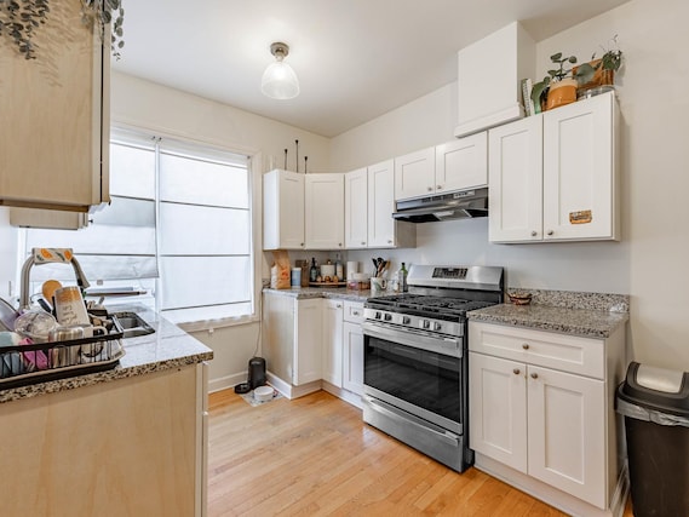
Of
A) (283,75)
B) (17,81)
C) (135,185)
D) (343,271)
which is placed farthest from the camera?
(343,271)

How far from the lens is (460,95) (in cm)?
242

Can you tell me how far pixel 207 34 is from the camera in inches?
86.1

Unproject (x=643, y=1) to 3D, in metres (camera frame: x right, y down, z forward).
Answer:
(1.72, -1.48, 1.98)

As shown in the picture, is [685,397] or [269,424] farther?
[269,424]

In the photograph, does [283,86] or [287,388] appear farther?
[287,388]

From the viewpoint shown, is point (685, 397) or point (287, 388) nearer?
point (685, 397)

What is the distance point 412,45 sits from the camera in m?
2.37

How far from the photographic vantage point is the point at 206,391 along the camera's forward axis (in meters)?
1.21

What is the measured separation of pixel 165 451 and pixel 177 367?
11.1 inches

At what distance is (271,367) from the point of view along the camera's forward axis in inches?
129

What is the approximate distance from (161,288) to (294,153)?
2.03 meters

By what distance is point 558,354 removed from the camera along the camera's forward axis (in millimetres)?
1699

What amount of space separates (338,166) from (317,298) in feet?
5.86

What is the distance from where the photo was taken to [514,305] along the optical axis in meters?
2.32

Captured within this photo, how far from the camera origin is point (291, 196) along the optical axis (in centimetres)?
332

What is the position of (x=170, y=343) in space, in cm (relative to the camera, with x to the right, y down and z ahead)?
(-69, 34, 127)

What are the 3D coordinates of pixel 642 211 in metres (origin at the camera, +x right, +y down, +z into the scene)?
(1.70, -0.27, 1.97)

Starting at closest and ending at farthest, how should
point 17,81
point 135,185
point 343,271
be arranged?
point 17,81, point 135,185, point 343,271

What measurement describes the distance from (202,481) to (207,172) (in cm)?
267

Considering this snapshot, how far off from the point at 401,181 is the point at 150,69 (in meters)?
2.24

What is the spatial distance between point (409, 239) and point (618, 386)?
1.76 m

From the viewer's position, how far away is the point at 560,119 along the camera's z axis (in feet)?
6.47
